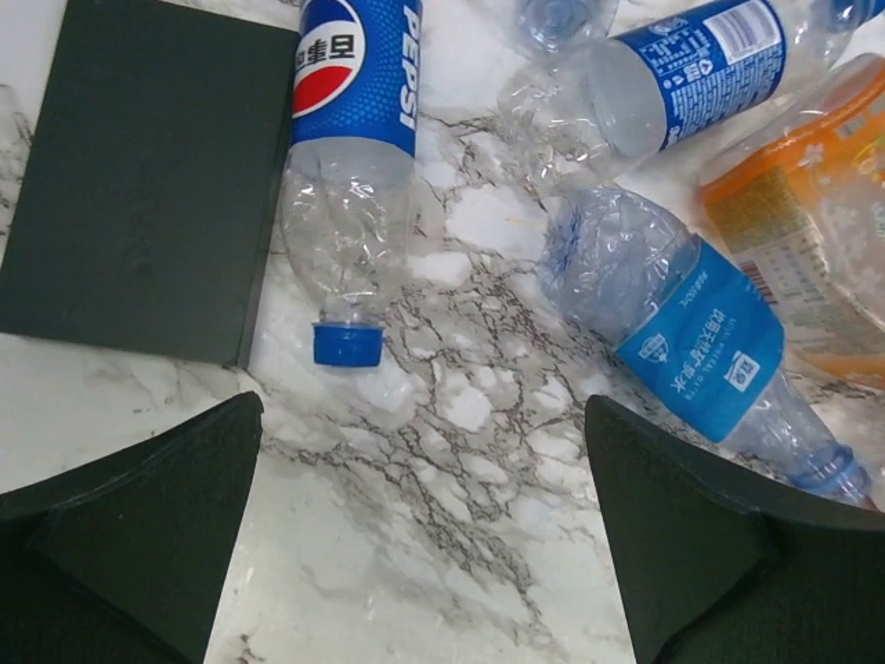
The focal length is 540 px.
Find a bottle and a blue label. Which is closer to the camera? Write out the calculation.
Bottle: pixel (346, 197), depth: about 22.2 cm
Blue label: pixel (708, 353), depth: about 24.5 cm
Depths: 22.2 < 24.5
Answer: bottle
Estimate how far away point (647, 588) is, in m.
0.10
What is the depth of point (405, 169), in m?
0.23
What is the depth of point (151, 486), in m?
0.09
